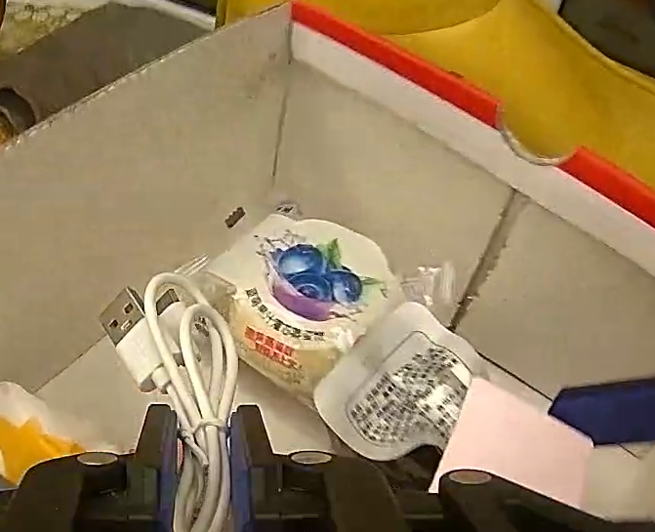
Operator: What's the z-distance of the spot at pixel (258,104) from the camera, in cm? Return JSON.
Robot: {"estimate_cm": 27.0}
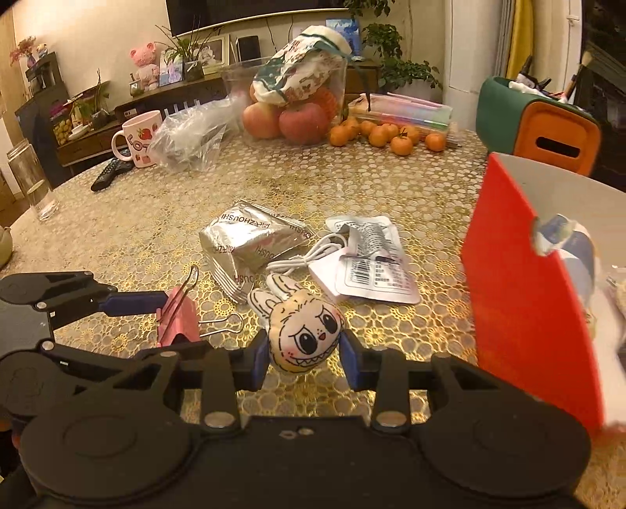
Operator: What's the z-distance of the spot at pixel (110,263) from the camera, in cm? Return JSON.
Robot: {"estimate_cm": 29.4}
